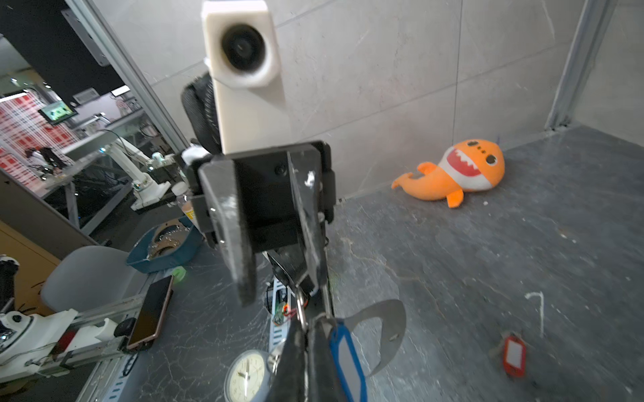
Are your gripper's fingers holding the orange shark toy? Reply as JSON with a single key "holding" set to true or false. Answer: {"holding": false}
What's the depth of the spot at (136, 375) in this frame? Reply in plain English. Answer: 19.0 in or so.
Which one's further back, the spot at (263, 113) or the red tag at (514, 355)? Reply in plain English. Answer: The red tag at (514, 355) is the farther one.
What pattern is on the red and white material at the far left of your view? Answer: It has a plaid, checked pattern of red and white.
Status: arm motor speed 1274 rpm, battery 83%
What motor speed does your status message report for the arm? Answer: The arm motor speed is reported as 1274 rpm.
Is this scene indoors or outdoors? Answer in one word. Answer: Indoors
